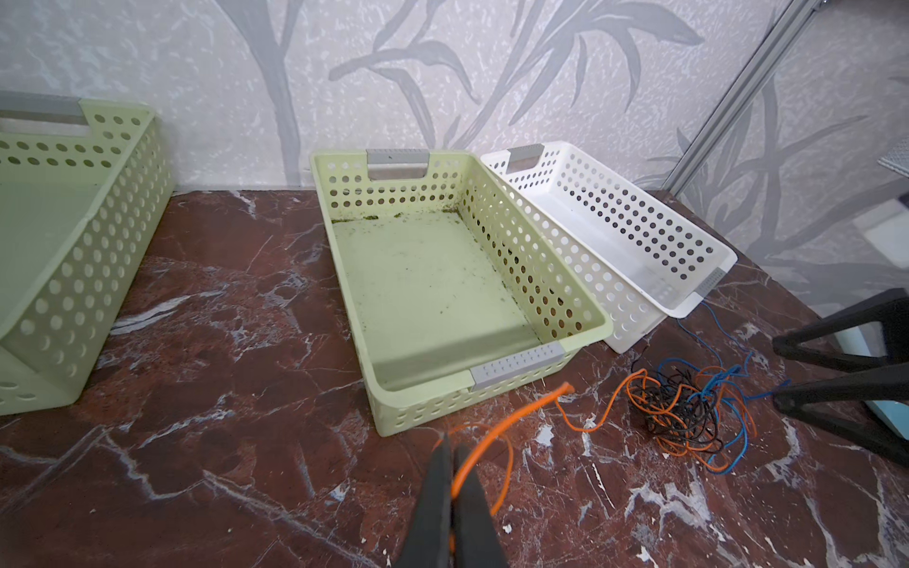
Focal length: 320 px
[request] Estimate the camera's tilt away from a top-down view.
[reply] 45°
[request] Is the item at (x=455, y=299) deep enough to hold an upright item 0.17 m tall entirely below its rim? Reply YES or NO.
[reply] NO
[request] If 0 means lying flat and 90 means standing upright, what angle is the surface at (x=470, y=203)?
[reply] 86°
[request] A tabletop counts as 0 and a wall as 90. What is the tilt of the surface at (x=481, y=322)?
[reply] 1°
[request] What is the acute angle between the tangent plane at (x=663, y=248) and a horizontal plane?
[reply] 87°
